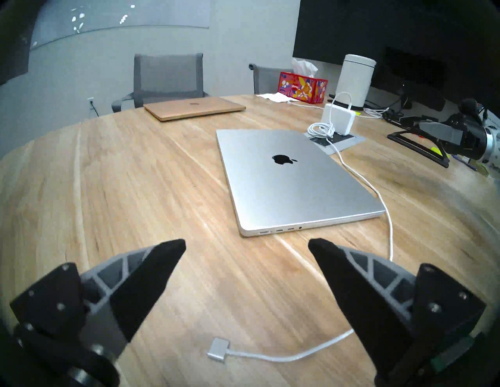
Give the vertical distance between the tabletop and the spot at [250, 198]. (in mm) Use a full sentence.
Relative to the tabletop, the height of the spot at [250, 198] is 17 millimeters.
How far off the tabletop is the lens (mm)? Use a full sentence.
The lens's height over the tabletop is 180 millimeters.
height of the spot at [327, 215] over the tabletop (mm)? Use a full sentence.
Measured up from the tabletop, the spot at [327, 215] is at 16 millimeters.
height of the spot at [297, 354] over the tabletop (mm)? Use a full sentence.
Measured up from the tabletop, the spot at [297, 354] is at 0 millimeters.
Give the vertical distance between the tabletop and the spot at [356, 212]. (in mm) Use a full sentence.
Relative to the tabletop, the height of the spot at [356, 212] is 17 millimeters.
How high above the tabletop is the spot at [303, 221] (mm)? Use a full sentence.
Measured up from the tabletop, the spot at [303, 221] is at 16 millimeters.
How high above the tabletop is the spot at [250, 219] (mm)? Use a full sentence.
Measured up from the tabletop, the spot at [250, 219] is at 17 millimeters.
